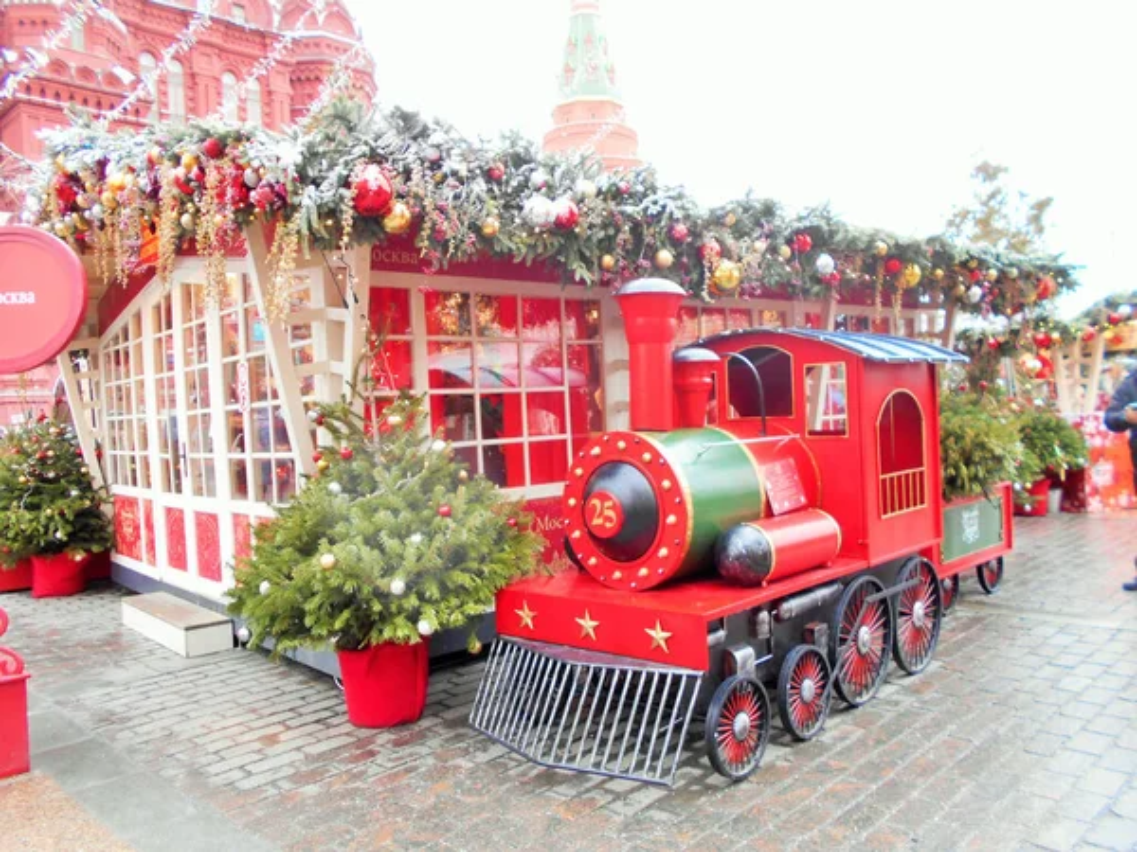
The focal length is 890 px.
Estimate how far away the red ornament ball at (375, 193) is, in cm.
452.7
